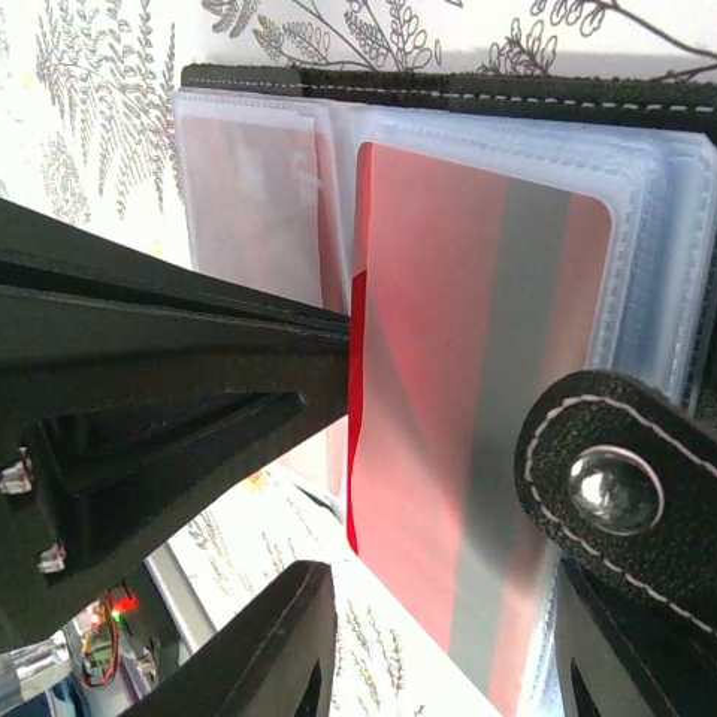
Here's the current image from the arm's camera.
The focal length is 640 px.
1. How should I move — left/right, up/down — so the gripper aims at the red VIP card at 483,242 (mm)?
4 mm to the right; 49 mm up
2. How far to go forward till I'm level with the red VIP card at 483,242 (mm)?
~16 mm
